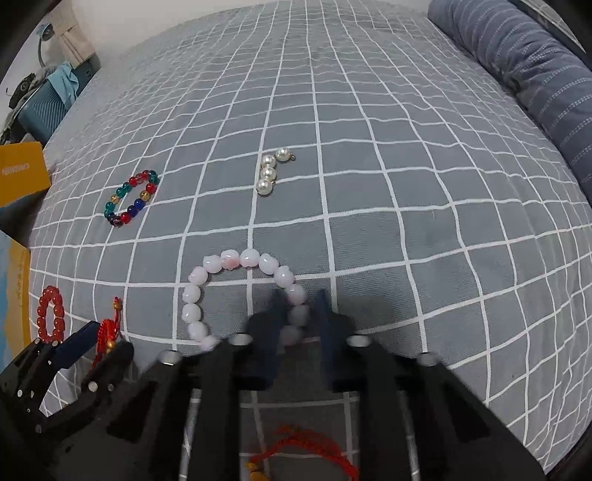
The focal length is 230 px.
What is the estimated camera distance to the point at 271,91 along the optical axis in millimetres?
238

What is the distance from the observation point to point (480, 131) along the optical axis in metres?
0.189

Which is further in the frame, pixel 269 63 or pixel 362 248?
pixel 269 63

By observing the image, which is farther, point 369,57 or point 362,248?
point 369,57

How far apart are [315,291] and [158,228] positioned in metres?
0.128

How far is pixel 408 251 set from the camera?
0.132 metres

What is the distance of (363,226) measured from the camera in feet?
0.459

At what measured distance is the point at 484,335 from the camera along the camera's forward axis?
0.334ft

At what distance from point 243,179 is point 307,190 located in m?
0.051

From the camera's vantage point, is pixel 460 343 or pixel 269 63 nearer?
pixel 460 343

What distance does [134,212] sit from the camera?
0.530ft

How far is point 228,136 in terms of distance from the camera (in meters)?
0.197

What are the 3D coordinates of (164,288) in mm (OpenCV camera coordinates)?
(-91, 32, 129)

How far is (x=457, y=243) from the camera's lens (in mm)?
130

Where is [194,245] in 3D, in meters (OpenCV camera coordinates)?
(-0.073, 0.003, 0.142)

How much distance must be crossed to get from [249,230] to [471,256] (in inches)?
6.00

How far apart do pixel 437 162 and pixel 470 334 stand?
139 mm

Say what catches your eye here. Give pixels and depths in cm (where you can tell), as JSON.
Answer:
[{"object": "bed", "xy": [407, 222], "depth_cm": 14.0}, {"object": "pink bead bracelet", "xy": [241, 292]}]
